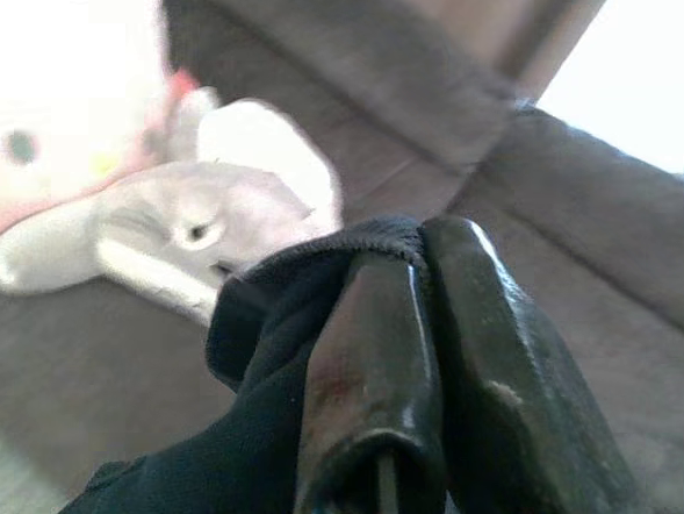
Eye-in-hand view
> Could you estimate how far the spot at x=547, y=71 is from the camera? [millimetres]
959
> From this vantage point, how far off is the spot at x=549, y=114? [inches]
35.5
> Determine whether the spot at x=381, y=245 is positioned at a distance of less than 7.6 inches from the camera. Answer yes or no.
yes
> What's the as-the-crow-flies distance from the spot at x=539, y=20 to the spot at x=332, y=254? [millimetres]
1031
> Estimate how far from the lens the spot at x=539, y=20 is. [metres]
0.924
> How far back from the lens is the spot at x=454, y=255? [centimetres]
7.3
